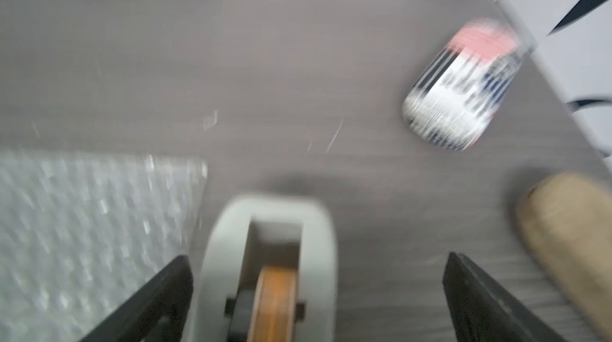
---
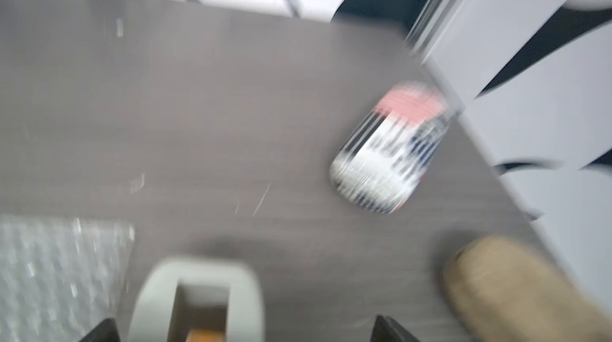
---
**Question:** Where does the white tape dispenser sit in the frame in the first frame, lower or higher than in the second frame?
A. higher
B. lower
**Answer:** A

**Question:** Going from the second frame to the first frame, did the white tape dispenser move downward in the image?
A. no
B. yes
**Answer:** A

